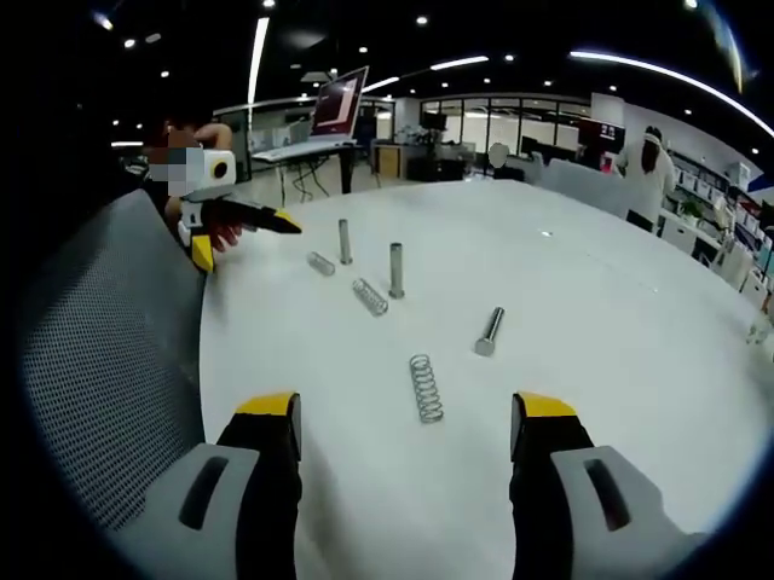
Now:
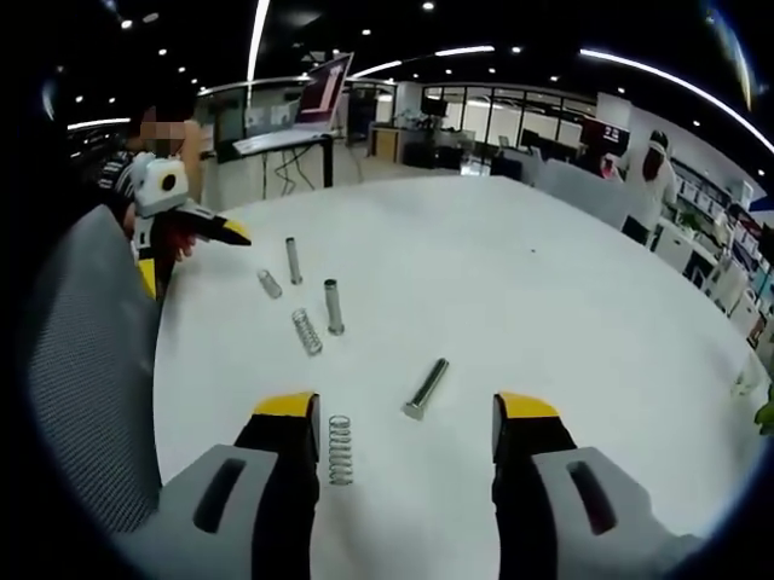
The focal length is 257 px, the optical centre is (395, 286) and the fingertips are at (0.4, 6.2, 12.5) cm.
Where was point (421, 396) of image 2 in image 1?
[489, 333]
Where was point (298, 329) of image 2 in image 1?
[359, 295]
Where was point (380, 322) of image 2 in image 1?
[433, 288]
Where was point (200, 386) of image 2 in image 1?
[258, 354]
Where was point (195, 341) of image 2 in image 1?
[248, 317]
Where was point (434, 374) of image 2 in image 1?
[495, 318]
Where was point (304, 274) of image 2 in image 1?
[353, 256]
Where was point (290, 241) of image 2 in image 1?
[343, 222]
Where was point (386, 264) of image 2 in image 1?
[424, 246]
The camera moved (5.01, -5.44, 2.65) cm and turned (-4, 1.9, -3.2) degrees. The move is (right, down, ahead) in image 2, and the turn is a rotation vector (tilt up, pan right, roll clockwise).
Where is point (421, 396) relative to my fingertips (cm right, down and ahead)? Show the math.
Same point in image 1: (489, 333)
Lens distortion: small
Corrected for the turn = (489, 333) rotated by (4, -1.9, 3.2) degrees = (476, 319)
Disparity in y = 319 - 396 = -77 px
Pixels from centre = 319 - 286 = 33 px
Depth = (focal length × move down - pixels from centre × move ahead) / disparity = (257 × (-5.44) - 33 × 2.65) / (-77) = (-1398.08 - 87.45) / (-77) = -1485.53 / (-77) = 19.3 cm
Right of the camera ≈ 2.1 cm
Down from the camera ≈ 9.0 cm
Offset = (right, down, depth) - fingertips = (2.1, 9.0, 19.3) - (0.4, 6.2, 12.5) = (1.7, 2.8, 6.8) cm
Would closing now pinch that exact spot? no
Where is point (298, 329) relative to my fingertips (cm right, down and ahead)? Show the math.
Same point in image 1: (359, 295)
Lens distortion: small
Corrected for the turn = (359, 295) rotated by (4, -1.9, 3.2) degrees = (350, 275)
Disparity in y = 275 - 329 = -54 px
Pixels from centre = 275 - 286 = -11 px
Depth = (focal length × move down - pixels from centre × move ahead) / disparity = (257 × (-5.44) - (-11) × 2.65) / (-54) = (-1398.08 - (-29.15)) / (-54) = -1368.93 / (-54) = 25.4 cm
Right of the camera ≈ -10.3 cm
Down from the camera ≈ 4.5 cm
Offset = (right, down, depth) - fingertips = (-10.3, 4.5, 25.4) - (0.4, 6.2, 12.5) = (-10.7, -1.7, 12.9) cm
Would closing now pinch that exact spot? no
